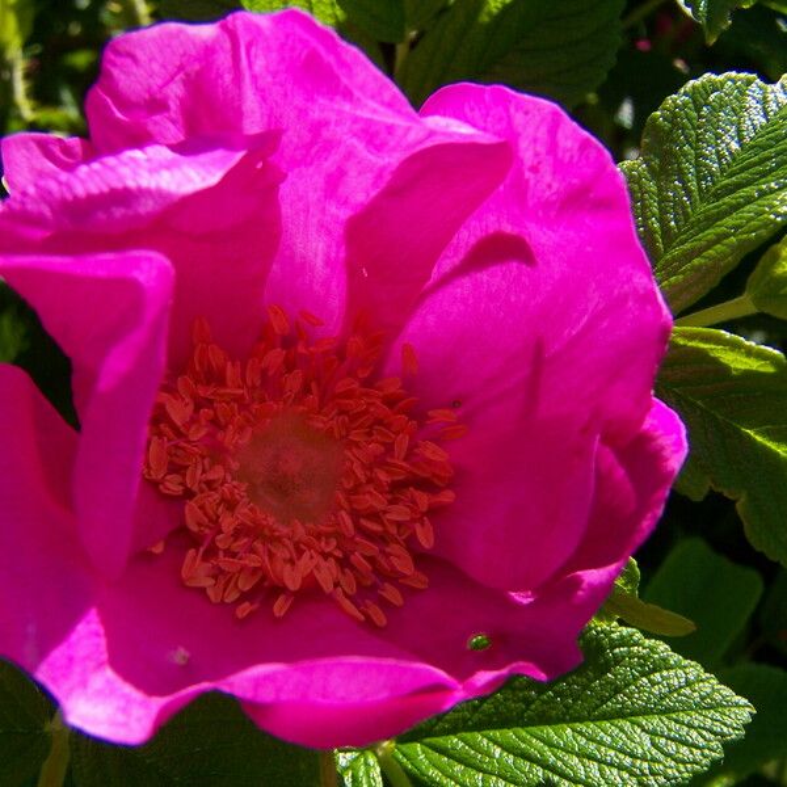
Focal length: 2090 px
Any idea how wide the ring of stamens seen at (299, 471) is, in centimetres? I'd estimate 3.1cm.
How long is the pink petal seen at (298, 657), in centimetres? Somewhere around 4.4cm.
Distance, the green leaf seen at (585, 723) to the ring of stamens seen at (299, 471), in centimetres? The distance is about 3.8cm.
